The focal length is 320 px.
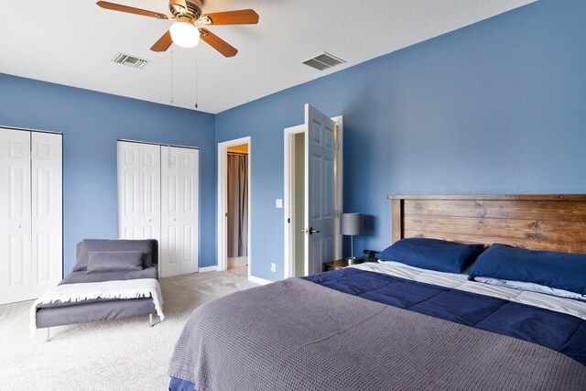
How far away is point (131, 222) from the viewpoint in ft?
15.0

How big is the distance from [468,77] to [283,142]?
2.27 meters

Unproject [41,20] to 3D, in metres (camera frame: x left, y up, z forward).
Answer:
(1.99, 1.39, 2.51)

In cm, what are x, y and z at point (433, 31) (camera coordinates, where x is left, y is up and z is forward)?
(-119, 139, 267)

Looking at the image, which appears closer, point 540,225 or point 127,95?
point 540,225

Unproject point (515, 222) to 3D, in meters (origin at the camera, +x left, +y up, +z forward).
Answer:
(-1.62, -0.20, 2.29)

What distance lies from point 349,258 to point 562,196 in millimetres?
1823

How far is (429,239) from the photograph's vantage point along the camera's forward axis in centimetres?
261

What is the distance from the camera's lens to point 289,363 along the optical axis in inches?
42.2

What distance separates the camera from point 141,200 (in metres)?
4.64

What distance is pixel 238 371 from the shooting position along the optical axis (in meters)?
1.19

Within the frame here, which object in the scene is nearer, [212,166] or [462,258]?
[462,258]

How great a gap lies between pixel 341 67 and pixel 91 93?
335 cm

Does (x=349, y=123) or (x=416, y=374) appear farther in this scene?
(x=349, y=123)

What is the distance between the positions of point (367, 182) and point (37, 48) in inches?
136

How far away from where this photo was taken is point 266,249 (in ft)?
14.7

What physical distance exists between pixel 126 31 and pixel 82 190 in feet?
7.98

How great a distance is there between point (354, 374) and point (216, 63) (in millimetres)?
3212

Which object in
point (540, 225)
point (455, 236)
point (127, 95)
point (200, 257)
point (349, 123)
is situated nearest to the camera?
point (540, 225)

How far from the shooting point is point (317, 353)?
1100 mm

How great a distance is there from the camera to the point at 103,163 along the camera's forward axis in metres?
4.36

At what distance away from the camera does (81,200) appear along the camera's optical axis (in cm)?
418

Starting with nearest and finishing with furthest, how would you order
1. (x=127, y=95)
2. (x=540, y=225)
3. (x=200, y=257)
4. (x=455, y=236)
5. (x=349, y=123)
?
(x=540, y=225) < (x=455, y=236) < (x=349, y=123) < (x=127, y=95) < (x=200, y=257)
